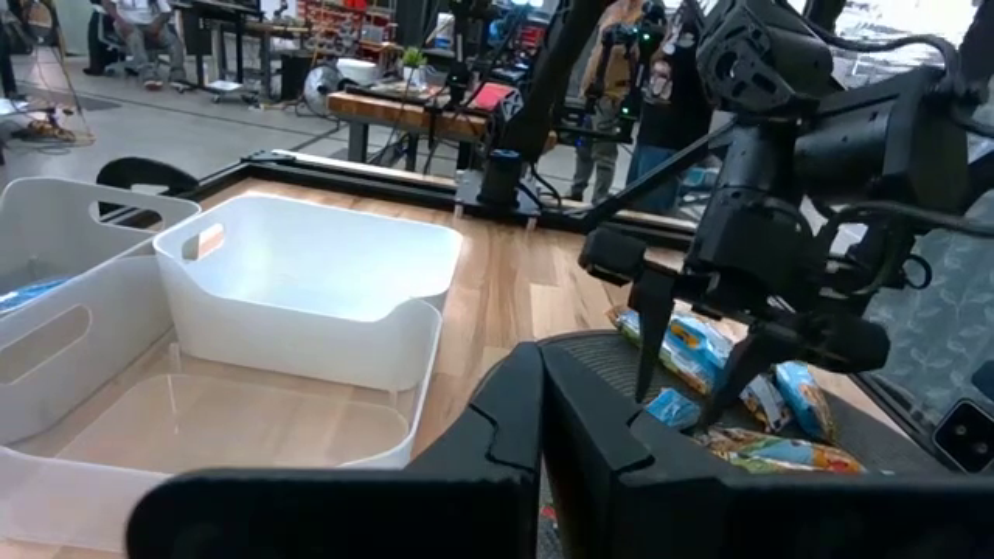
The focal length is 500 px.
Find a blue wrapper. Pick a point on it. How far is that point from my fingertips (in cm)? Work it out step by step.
Where the fingertips would meet: pixel (547, 372), depth ≈ 11.0 cm
Blue wrapper: pixel (671, 409), depth ≈ 36.5 cm
Forward = object depth − fingertip depth = 36.5 − 11.0 = 25.5 cm
Right of the fingertips ≈ 11.4 cm
Down from the fingertips ≈ 7.2 cm
Distance = √(forward² + right² + down²) = √(25.5² + 11.4² + 7.2²) = 28.8 cm
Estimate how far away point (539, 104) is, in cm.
64.4
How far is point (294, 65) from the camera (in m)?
3.753
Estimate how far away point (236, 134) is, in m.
3.094
